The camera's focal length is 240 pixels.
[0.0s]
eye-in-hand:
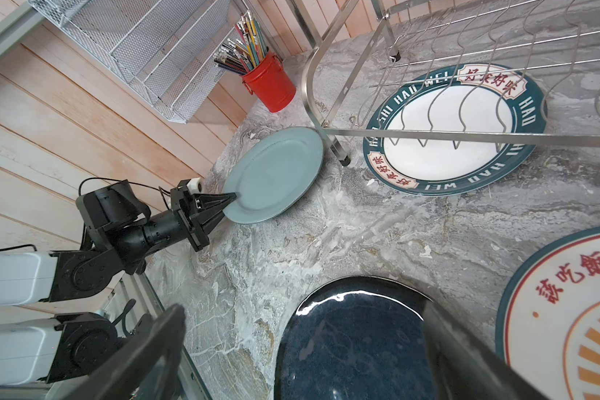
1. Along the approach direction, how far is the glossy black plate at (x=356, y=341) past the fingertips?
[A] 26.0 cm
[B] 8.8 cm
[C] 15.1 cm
B
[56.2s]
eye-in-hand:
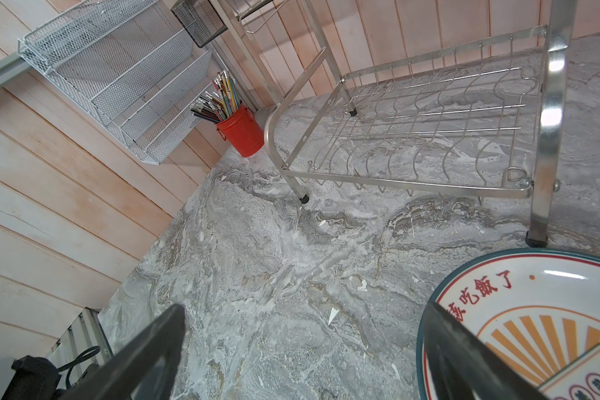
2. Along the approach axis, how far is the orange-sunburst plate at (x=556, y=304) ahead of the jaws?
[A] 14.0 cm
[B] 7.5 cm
B
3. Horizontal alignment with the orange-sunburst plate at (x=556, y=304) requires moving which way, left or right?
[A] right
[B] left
A
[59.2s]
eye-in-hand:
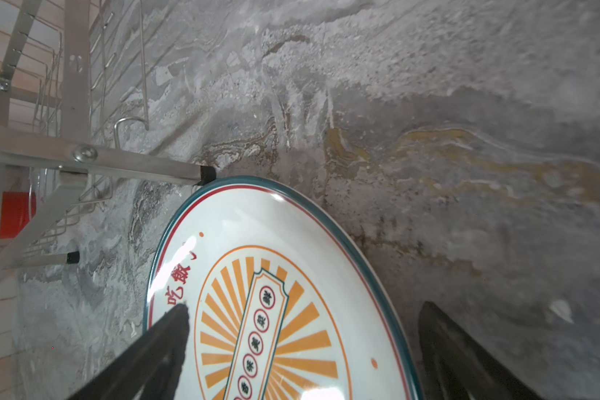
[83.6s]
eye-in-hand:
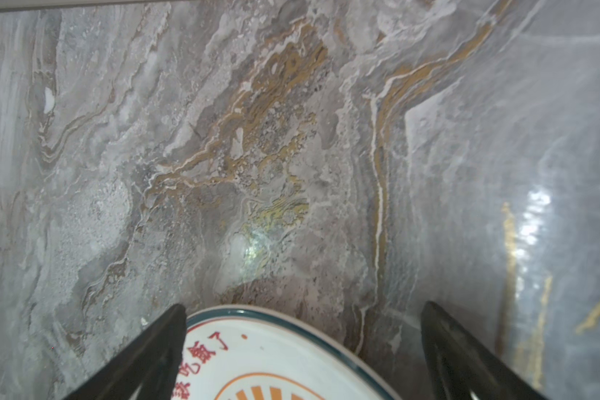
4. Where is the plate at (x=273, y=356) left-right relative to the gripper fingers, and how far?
Left: 1.3 cm
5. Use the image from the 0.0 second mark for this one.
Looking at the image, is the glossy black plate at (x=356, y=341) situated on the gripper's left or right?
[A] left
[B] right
B
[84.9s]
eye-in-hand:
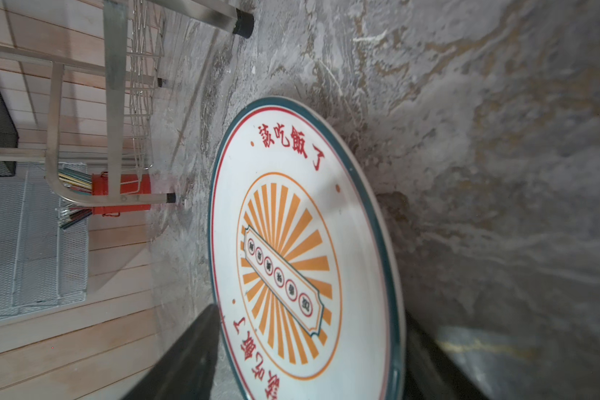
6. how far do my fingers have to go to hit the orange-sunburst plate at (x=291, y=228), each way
Left: 0.5 cm, up: 0.4 cm, forward: 4.6 cm
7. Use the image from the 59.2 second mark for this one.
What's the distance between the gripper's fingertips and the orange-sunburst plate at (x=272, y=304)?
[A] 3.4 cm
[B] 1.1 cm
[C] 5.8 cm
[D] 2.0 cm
C
